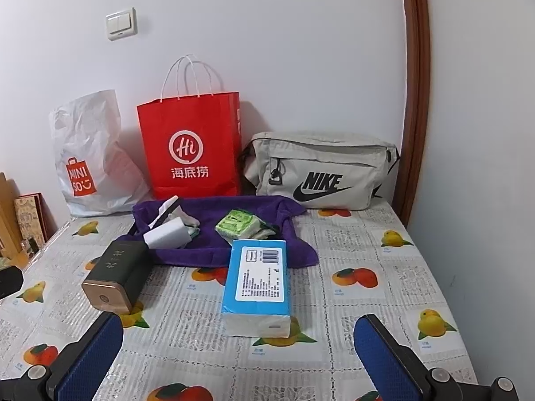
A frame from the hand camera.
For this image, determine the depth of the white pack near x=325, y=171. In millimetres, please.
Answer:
604 mm
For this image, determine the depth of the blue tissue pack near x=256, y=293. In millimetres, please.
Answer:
362 mm
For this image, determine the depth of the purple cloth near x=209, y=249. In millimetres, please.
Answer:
485 mm
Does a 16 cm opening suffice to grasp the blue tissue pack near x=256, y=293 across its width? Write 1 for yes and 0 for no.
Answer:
1
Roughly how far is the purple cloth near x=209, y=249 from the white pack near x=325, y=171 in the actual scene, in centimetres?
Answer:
33.0 cm
